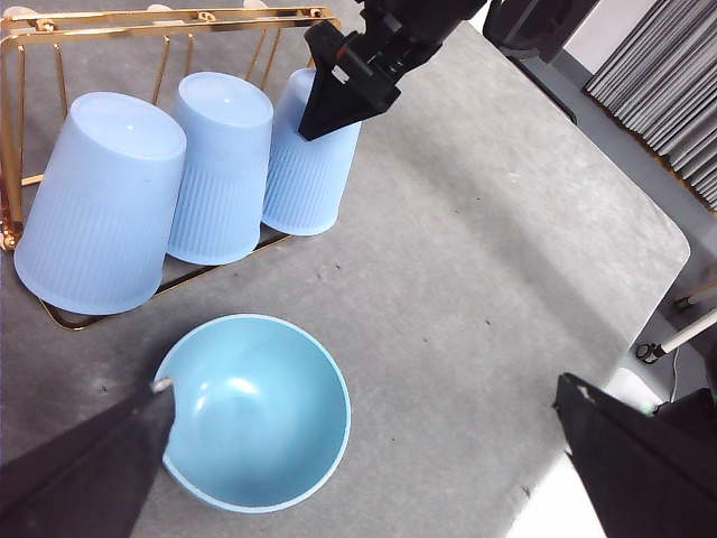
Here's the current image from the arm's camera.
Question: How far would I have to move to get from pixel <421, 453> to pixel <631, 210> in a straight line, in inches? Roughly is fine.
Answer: Roughly 24 in.

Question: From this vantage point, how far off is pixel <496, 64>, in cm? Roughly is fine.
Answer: 92 cm from the camera.

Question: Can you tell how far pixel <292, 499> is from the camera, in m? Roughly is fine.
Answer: 0.29 m or so.

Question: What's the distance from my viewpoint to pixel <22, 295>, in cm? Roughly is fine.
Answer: It's about 34 cm away.

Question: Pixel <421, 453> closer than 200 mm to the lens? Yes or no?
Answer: No

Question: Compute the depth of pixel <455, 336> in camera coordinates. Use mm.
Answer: Roughly 492 mm.

